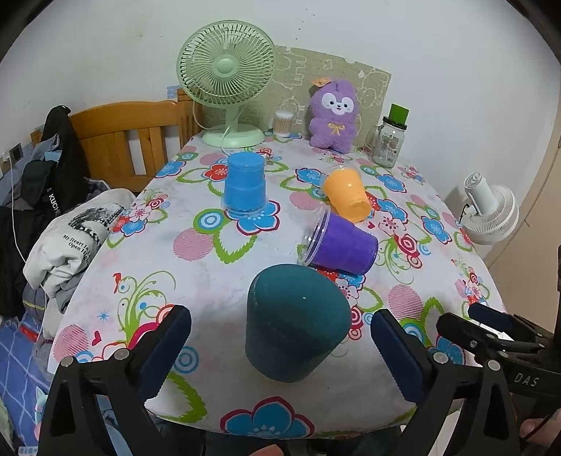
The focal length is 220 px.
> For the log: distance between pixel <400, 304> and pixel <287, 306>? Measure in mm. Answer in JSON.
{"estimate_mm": 207}
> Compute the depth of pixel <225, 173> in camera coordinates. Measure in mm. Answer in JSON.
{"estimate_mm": 431}
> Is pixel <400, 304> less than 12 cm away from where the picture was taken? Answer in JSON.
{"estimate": false}
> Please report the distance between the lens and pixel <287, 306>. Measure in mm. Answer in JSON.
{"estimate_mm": 117}
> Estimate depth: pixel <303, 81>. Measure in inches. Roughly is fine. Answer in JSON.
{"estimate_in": 22}
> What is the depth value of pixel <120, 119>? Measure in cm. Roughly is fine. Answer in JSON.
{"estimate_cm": 57}
